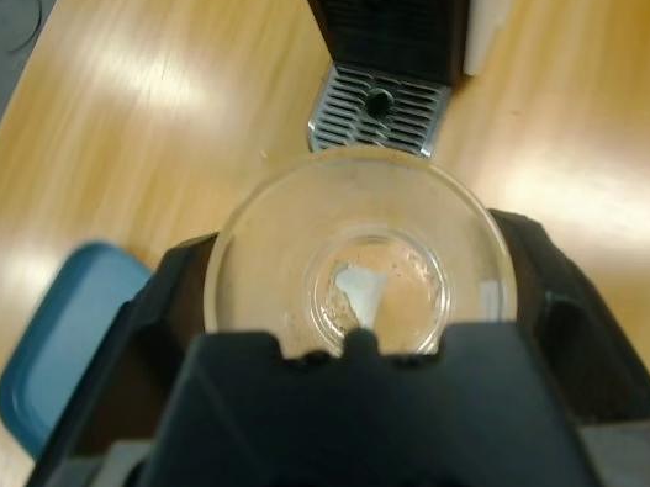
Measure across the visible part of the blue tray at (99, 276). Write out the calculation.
True span ≈ 16.9 cm
Opposite edges: (7, 429), (119, 249)
Span in pixels = sqrt((119 - 7)^2 + (429 - 249)^2) = 212 px
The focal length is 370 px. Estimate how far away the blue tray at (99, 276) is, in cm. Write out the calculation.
Depth = focal length * true span / span in pixels = 370 * 16.9 / 212 = 29.5 cm
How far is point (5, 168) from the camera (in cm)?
33.4
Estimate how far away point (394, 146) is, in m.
0.236
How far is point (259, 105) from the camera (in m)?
0.289
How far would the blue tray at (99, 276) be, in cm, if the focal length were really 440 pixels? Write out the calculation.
Depth = focal length * true span / span in pixels = 440 * 16.9 / 212 = 35.1 cm
